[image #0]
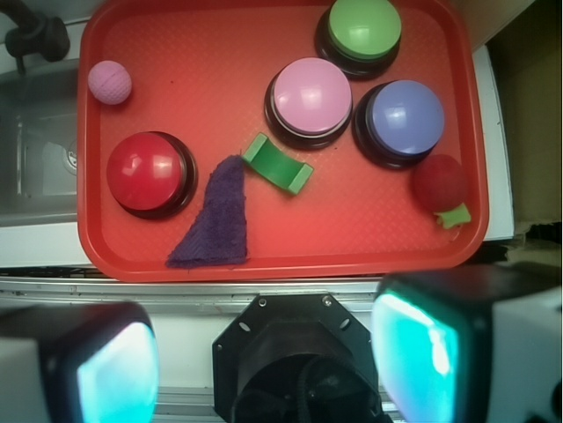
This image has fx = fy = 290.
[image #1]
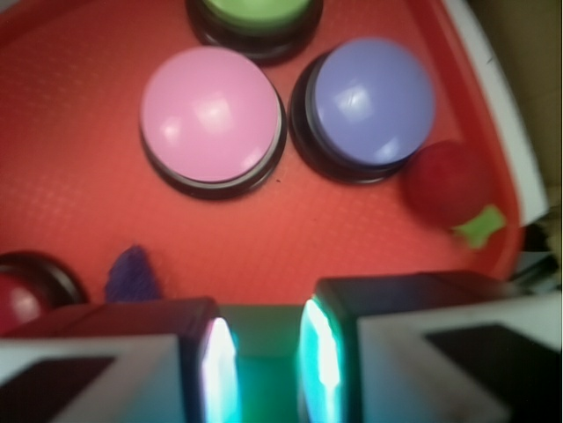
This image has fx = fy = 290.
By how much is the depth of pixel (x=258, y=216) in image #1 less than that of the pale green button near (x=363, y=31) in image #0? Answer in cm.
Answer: 8 cm.
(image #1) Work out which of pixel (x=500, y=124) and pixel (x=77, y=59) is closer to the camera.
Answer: Pixel (x=77, y=59).
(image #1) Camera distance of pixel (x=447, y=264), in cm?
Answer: 20 cm.
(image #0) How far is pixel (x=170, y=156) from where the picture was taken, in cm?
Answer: 26 cm.
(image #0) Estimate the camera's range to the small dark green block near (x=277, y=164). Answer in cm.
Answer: 28 cm.
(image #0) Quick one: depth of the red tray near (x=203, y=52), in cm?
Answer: 29 cm.
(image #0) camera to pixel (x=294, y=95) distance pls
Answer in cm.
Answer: 26 cm.
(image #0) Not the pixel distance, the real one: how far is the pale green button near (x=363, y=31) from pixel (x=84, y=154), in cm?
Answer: 29 cm.
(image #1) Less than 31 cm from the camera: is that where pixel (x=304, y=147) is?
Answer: Yes.
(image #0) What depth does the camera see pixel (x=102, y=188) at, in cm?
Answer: 29 cm.
